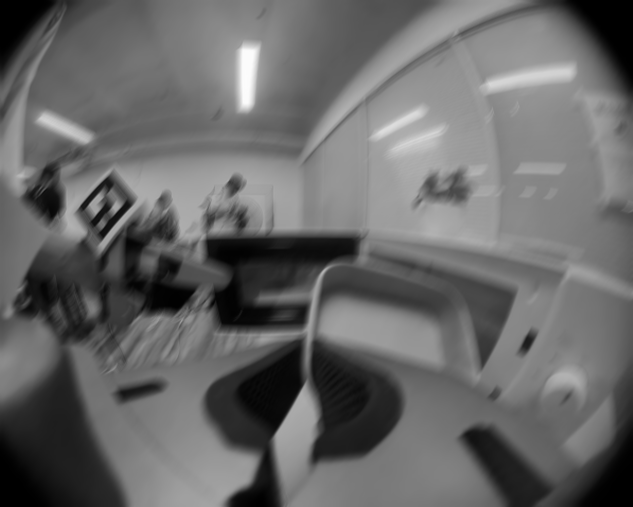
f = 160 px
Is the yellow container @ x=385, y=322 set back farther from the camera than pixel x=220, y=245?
Nope
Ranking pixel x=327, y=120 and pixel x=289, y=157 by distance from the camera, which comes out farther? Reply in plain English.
Of pixel x=327, y=120 and pixel x=289, y=157, the more remote from the camera is pixel x=289, y=157.
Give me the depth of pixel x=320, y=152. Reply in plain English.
From the lens, pixel x=320, y=152 is about 2.35 m away.
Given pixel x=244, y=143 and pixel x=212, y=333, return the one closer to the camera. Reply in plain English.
Looking at pixel x=244, y=143 and pixel x=212, y=333, the camera sits closer to pixel x=212, y=333.
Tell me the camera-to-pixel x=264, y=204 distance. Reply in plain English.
Pixel x=264, y=204 appears at a camera distance of 3.12 m.
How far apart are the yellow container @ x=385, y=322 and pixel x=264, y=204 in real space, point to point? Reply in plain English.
As the crow flies, the yellow container @ x=385, y=322 to pixel x=264, y=204 is 3.37 m.
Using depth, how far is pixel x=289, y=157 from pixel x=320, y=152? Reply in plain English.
distance from pixel x=289, y=157 to pixel x=320, y=152 is roughly 1.24 m
